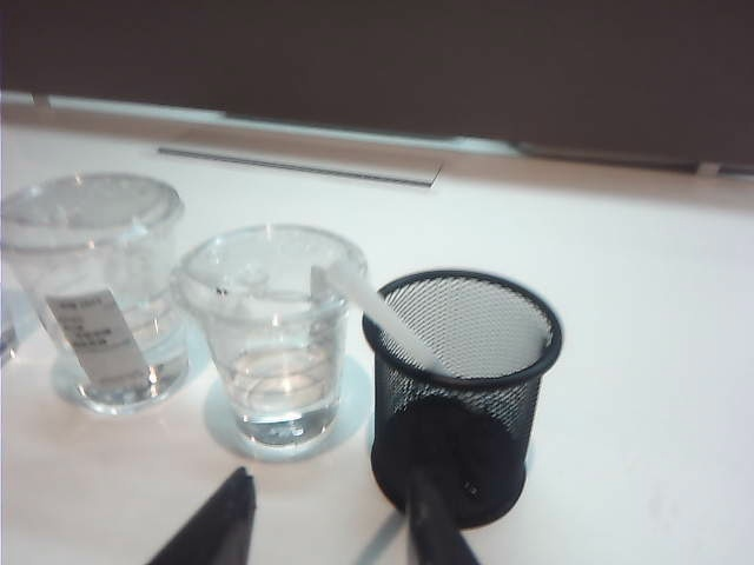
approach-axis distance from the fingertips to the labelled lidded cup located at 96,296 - 16.1 cm
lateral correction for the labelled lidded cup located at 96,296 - Left
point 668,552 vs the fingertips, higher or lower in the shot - Lower
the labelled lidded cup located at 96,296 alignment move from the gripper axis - 13.9 cm to the left and 6.6 cm down
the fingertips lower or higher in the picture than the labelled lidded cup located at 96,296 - Lower
